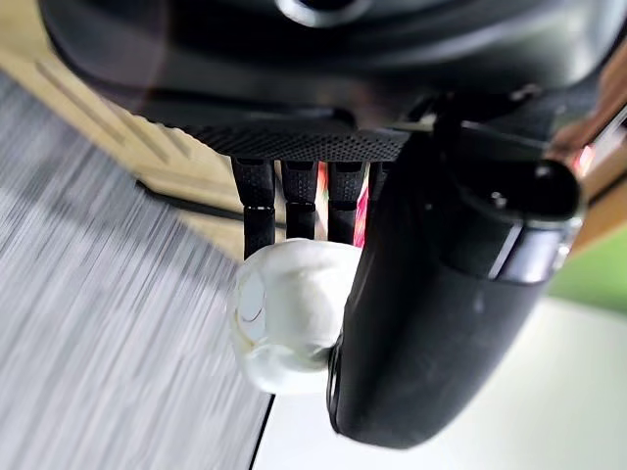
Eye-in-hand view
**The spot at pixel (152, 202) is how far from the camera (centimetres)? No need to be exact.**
It's roughly 94cm from the lens.

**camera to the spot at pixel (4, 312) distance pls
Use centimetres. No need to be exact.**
It's roughly 63cm from the lens.

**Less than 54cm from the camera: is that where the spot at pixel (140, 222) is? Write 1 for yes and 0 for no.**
0

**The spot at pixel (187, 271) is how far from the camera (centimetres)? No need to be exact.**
It's about 116cm away.

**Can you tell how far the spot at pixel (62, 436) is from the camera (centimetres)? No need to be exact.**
79cm or so.

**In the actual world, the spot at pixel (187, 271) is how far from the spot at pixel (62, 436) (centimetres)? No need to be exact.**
roughly 58cm

